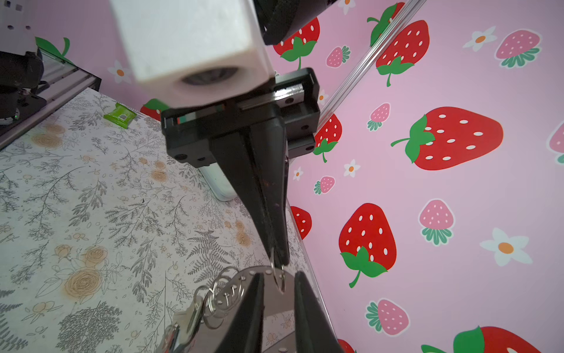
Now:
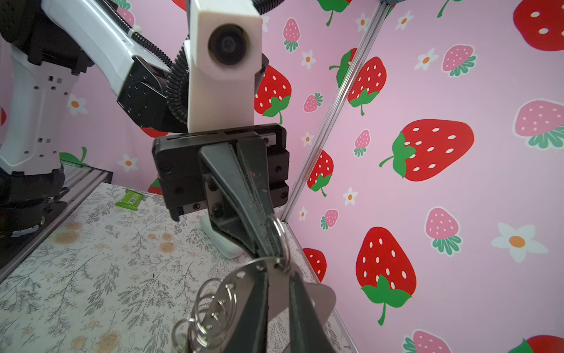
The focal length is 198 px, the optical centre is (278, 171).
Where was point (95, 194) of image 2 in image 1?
[80, 99]
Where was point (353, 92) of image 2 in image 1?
[384, 57]
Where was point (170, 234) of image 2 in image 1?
[162, 163]
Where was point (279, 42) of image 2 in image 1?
out of view
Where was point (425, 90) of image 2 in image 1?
[467, 74]
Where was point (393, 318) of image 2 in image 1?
[364, 284]
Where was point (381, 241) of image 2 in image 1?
[371, 217]
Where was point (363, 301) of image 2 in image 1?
[339, 265]
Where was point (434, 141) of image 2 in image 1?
[457, 134]
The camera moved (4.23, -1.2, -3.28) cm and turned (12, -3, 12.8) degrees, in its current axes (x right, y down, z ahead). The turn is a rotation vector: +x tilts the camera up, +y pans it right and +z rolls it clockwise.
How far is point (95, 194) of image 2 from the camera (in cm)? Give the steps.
Same point in image 1: (80, 99)
Lens distortion: small
Corrected for the turn = (80, 99) rotated by (-12, 3, -12.8) degrees = (99, 185)
Disparity in y = 185 - 194 = -9 px, too small to triangulate
Estimated depth: about 58.3 cm
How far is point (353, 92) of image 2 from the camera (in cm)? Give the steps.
Same point in image 1: (384, 57)
Lens distortion: small, but non-square pixels can throw off triangulation
Estimated depth: about 82.8 cm
